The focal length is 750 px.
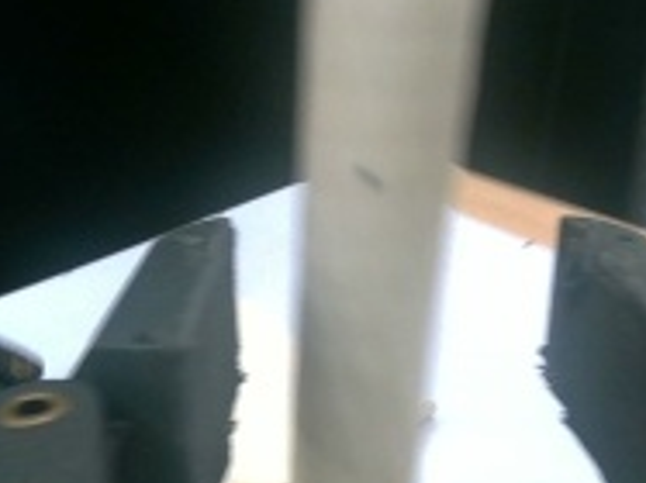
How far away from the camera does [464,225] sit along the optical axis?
53.7 centimetres

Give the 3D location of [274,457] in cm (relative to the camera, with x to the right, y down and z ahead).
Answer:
(-2.2, 9.9, 34.0)

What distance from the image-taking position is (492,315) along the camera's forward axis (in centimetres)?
43.6

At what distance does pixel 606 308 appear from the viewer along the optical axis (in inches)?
3.36

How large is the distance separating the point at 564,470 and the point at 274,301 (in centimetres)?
20.4

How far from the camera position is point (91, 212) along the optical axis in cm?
64.3

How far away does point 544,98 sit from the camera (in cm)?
155.7

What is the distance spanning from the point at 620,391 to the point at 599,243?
0.78 inches

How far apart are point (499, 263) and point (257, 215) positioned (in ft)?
0.61

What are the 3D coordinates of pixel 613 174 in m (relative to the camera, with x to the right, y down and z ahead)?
(0.621, -0.143, 1.599)

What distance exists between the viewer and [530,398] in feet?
1.21

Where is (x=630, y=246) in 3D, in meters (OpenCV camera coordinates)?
(0.038, 0.001, 0.092)

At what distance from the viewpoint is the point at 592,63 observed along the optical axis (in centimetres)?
151.5

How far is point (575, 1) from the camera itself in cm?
147.2

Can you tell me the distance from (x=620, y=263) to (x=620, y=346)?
0.41 inches

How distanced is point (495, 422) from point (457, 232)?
0.20 m

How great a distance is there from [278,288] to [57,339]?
13.6cm

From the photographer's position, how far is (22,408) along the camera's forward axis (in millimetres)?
69
